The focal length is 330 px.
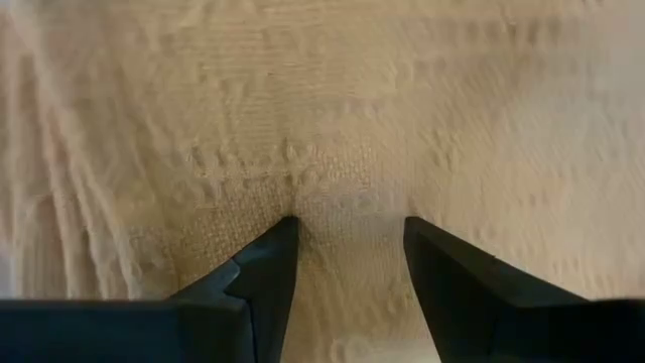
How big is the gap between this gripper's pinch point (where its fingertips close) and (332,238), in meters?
0.007

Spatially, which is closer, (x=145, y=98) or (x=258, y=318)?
(x=258, y=318)

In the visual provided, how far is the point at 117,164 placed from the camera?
9.2cm

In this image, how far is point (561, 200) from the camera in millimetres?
130

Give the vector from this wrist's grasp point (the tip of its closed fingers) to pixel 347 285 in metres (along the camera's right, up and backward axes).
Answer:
(-0.002, -0.017, -0.005)

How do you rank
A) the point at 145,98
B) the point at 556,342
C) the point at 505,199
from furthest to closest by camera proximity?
the point at 505,199 > the point at 145,98 > the point at 556,342

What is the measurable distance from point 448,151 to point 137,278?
11.0 cm

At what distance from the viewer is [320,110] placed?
104 mm

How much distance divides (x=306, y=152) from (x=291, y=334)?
0.062 metres

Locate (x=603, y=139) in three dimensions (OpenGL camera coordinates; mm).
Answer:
(114, 17, -132)

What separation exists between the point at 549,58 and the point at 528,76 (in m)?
0.011

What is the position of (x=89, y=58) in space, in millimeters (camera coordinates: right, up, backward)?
(-63, 33, -87)

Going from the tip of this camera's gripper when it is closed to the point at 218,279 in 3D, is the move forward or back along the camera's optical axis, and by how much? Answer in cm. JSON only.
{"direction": "back", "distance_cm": 4.4}

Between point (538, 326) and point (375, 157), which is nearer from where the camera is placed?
point (538, 326)

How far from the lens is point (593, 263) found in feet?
0.445

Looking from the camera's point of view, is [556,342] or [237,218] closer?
[556,342]

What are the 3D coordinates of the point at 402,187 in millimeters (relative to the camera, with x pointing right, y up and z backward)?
(28, -2, -114)

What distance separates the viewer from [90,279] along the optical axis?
0.095 metres

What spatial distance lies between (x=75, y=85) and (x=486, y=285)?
4.39 inches

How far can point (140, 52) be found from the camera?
90mm

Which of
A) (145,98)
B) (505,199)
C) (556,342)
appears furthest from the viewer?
(505,199)

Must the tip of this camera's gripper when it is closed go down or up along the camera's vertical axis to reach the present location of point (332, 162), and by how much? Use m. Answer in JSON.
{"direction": "up", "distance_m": 0.025}

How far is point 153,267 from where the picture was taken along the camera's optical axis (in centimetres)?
9.9

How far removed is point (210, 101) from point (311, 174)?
38mm

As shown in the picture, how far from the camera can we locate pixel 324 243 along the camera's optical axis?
110 mm

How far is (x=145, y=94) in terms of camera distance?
0.092m

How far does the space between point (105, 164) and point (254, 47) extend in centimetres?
5.4
